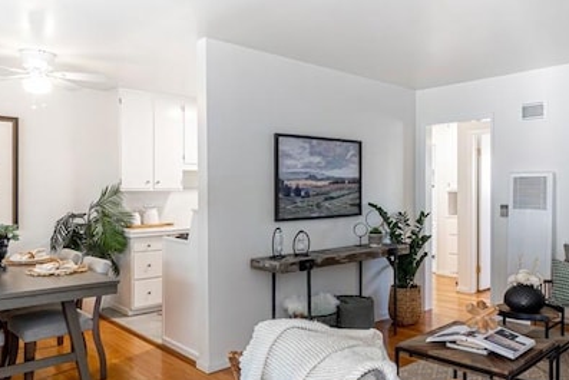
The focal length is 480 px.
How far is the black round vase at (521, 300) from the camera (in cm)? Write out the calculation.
Opposite edges: (503, 299), (545, 298)
Actual size: about 27.0 cm
Apparent size = sqrt((545 - 503)^2 + (299 - 298)^2) = 42 px
Distance from the camera = focal length * actual size / apparent size = 480 * 27.0 / 42 = 308.6 cm
